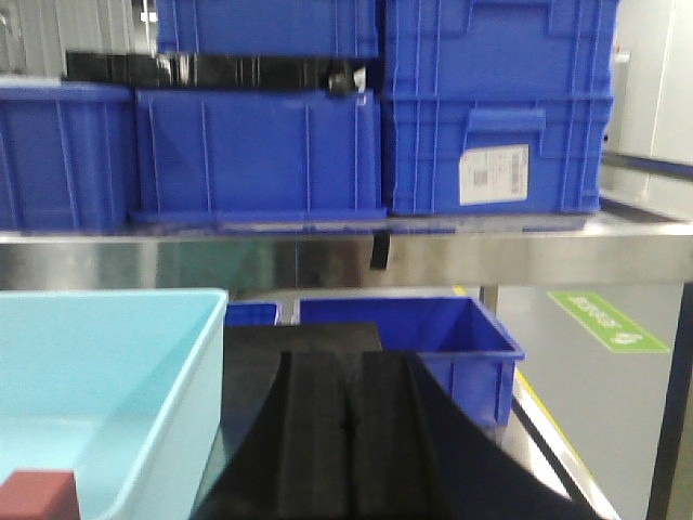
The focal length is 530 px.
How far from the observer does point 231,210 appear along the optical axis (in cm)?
74.6

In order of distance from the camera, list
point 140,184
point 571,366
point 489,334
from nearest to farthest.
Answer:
point 140,184, point 489,334, point 571,366

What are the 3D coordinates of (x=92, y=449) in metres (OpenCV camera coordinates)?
(-0.178, 0.145, 0.379)

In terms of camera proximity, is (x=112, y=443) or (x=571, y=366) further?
(x=571, y=366)

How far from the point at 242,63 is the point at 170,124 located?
0.411ft

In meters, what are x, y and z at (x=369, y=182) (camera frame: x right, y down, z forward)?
(0.032, -0.084, 0.754)

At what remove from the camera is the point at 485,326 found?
1.344 meters

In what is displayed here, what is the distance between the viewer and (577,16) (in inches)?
28.41

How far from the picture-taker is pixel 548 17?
0.720 meters

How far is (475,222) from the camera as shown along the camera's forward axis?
28.50 inches

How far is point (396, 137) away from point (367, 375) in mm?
673

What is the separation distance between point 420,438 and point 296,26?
736mm

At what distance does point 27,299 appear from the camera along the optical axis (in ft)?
1.301

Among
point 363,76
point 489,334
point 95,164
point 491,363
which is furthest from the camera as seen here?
point 489,334

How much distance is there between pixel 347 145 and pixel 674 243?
1.344ft

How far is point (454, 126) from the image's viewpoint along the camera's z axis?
75.0 cm

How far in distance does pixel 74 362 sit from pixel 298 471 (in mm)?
387

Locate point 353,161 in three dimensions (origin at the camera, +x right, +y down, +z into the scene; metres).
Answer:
(0.009, -0.112, 0.744)

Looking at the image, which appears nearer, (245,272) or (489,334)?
(245,272)

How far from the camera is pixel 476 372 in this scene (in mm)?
1172

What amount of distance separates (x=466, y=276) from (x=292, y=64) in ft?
1.209

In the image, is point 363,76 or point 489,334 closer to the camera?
point 363,76

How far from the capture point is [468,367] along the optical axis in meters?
1.164
